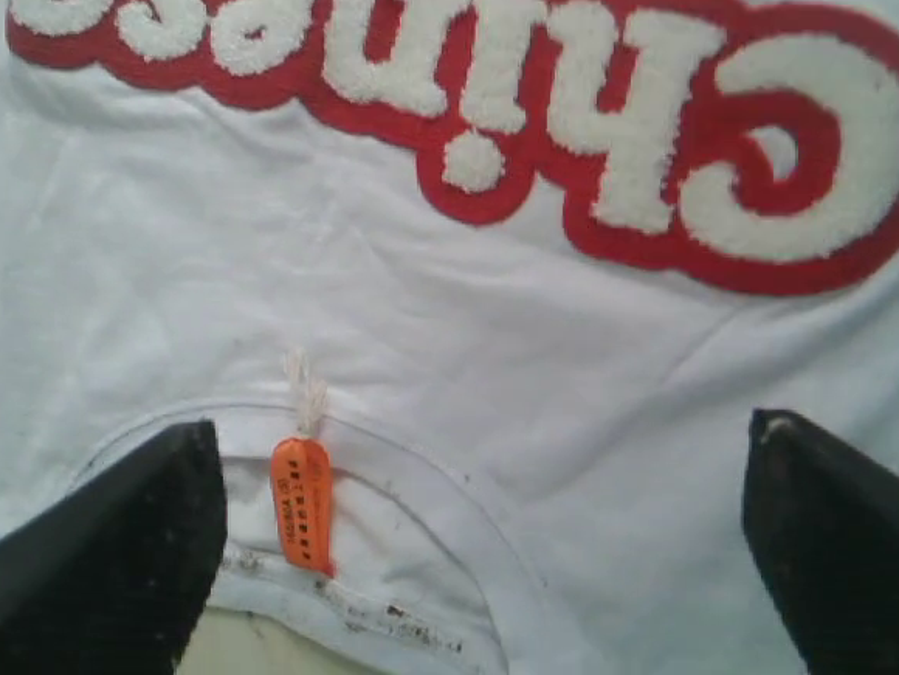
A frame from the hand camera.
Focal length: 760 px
Quick one, camera's view: which side of the small orange neck tag at pixel 301,464 is farther from the gripper, left or right? Left
Would nudging the small orange neck tag at pixel 301,464 a little to the left in the camera's view make the gap between the small orange neck tag at pixel 301,464 and the gripper larger or smaller? Larger
